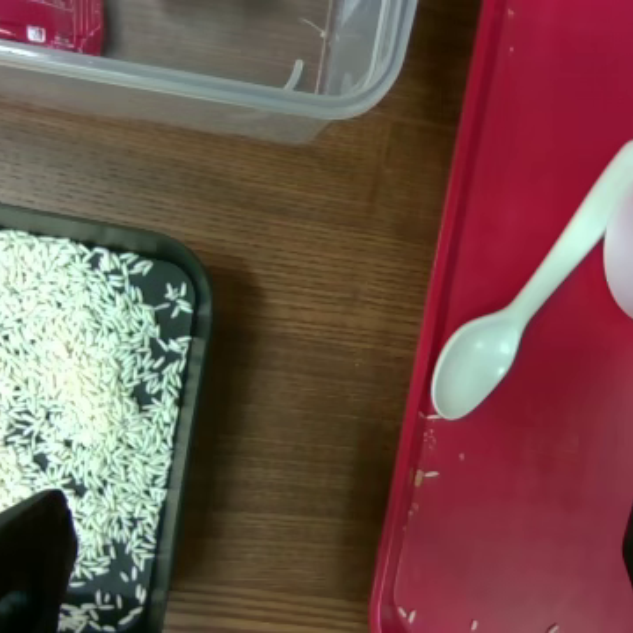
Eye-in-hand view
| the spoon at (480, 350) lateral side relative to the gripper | Right |
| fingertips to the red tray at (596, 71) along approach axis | 219 millimetres |
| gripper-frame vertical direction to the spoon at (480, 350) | Down |
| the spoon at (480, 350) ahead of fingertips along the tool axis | 157 millimetres |
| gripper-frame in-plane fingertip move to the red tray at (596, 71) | Right: 113 millimetres, up: 59 millimetres |
